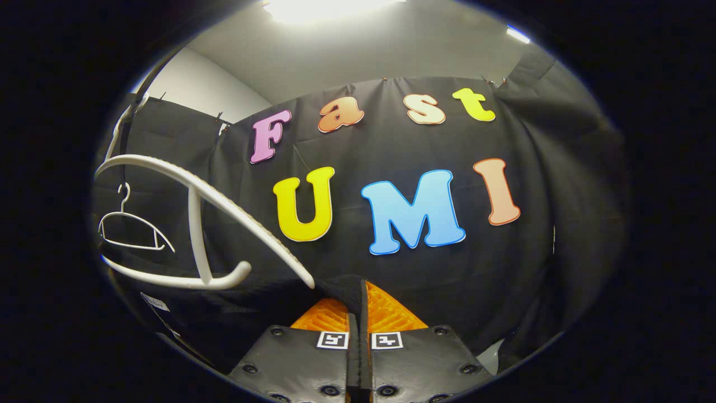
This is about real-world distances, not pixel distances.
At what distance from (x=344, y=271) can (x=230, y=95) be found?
88.34 inches

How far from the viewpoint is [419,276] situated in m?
0.583

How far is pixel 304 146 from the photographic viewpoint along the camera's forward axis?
2.464 ft

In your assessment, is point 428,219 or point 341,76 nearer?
point 428,219

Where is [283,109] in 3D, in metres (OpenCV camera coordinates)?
(-0.441, -0.631, 0.837)

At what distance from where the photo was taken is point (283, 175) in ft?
2.440

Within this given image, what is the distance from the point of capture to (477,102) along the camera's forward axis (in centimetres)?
60.1

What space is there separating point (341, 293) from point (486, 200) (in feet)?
2.191

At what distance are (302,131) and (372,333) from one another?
901 mm

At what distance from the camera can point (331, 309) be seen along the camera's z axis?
95mm

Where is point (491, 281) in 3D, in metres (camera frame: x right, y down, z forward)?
(0.533, 0.348, 0.511)

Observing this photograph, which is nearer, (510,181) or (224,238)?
(510,181)

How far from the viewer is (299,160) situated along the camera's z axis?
0.742m

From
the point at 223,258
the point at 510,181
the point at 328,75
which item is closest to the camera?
the point at 510,181

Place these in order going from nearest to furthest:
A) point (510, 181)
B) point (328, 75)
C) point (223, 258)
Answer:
1. point (510, 181)
2. point (223, 258)
3. point (328, 75)

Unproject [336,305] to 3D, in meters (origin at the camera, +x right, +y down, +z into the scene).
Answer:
(-0.015, 0.074, 0.099)

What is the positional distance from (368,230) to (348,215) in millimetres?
101

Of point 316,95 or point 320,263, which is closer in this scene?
point 320,263

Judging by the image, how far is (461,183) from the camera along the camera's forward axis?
0.581 meters

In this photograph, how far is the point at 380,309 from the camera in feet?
0.303

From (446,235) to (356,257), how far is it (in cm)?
33.9

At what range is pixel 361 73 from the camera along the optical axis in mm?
1578

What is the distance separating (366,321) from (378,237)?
1.825 feet
